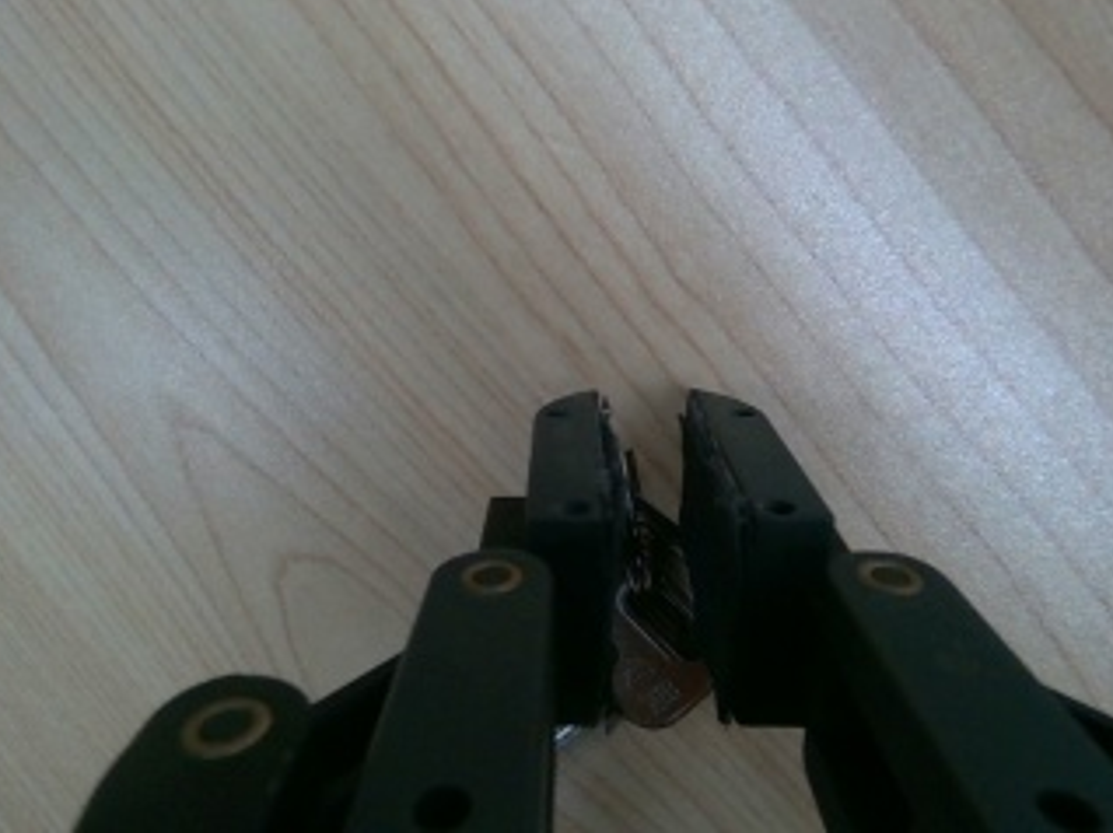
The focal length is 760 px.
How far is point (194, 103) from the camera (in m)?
0.115
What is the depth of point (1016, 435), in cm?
10.7
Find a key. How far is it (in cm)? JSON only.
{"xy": [659, 677], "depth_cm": 9.1}
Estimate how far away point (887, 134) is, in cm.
10.4
